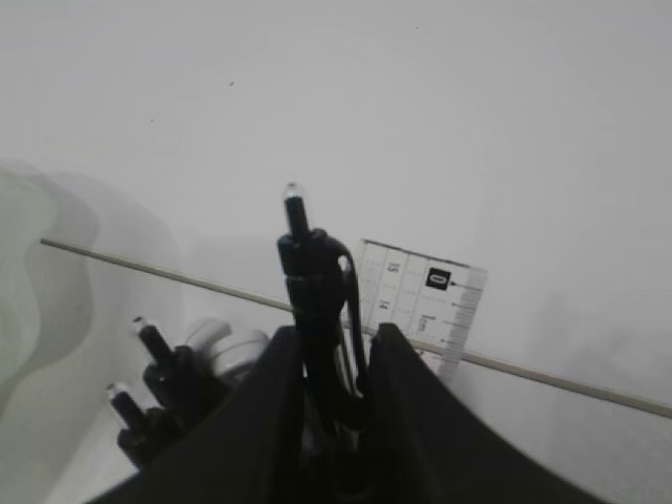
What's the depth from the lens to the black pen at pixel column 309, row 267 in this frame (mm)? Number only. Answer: 106
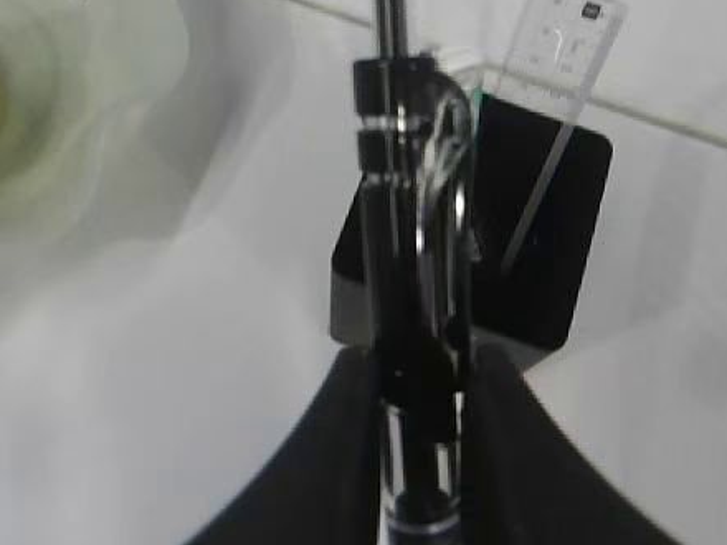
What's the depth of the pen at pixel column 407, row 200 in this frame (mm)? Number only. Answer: 104
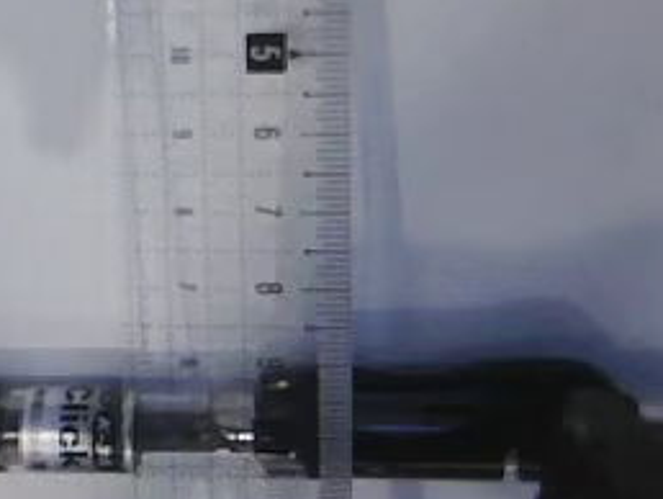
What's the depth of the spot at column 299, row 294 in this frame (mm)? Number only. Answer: 164
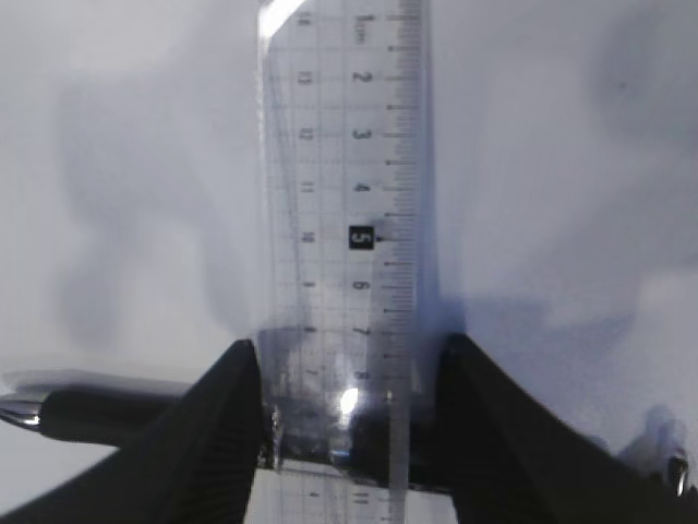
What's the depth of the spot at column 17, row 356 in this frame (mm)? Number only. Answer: 133
